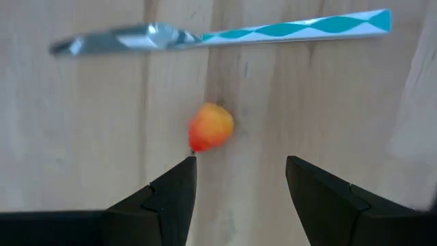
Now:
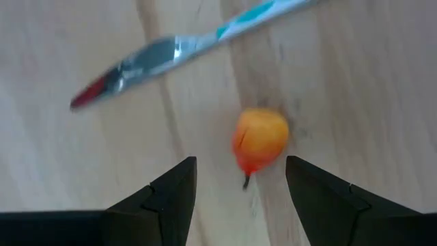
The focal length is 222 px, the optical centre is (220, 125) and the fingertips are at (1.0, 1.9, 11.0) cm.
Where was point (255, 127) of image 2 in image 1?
[210, 118]
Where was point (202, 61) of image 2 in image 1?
[184, 54]
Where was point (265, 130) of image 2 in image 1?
[217, 123]
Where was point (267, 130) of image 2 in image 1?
[218, 123]
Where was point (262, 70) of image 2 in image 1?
[228, 77]
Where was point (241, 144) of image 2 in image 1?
[195, 128]
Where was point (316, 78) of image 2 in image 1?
[264, 95]
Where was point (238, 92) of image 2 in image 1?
[205, 88]
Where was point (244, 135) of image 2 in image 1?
[199, 122]
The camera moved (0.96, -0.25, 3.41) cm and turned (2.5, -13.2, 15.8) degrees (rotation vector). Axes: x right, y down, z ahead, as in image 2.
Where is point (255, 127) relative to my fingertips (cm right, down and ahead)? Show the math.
Match in image 1: (210, 118)
Lens distortion: small
With the camera's turn undone = (210, 118) rotated by (-2.5, 13.2, -15.8) degrees = (261, 123)
Disparity in x = 261 - 255 = 6 px, too small to triangulate
Estimated depth ≈ 10.7 cm
Right of the camera = (x - centre x) × depth / focal length = (255 - 220) × 10.7 / 222 = 1.7 cm
Down from the camera = (y - centre y) × depth / focal length = (127 - 125) × 10.7 / 222 = 0.1 cm
From the fingertips = (right, down, depth) - fingertips = (1.7, 0.1, 10.7) - (1.0, 1.9, 11.0) = (0.7, -1.8, -0.3) cm
Would the fingertips close on that exact spot? maybe
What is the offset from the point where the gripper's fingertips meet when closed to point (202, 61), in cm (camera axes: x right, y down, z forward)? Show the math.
Match in image 1: (184, 54)
Lens distortion: small
With the camera's turn undone = (184, 54) rotated by (-2.5, 13.2, -15.8) degrees = (219, 71)
Disparity in x = 219 - 202 = 17 px
Pixels from centre = 219 - 220 = -1 px
Depth = (focal length × move right - pixels from centre × move ahead) / disparity = (222 × 0.96 - (-1) × 3.41) / 17 = (213.12 - (-3.41)) / 17 = 216.53 / 17 = 12.7 cm
Right of the camera = (x - centre x) × depth / focal length = (202 - 220) × 12.7 / 222 = -1.0 cm
Down from the camera = (y - centre y) × depth / focal length = (61 - 125) × 12.7 / 222 = -3.7 cm
From the fingertips = (right, down, depth) - fingertips = (-1.0, -3.7, 12.7) - (1.0, 1.9, 11.0) = (-2.0, -5.6, 1.7) cm
Would the fingertips close on that exact spot? no
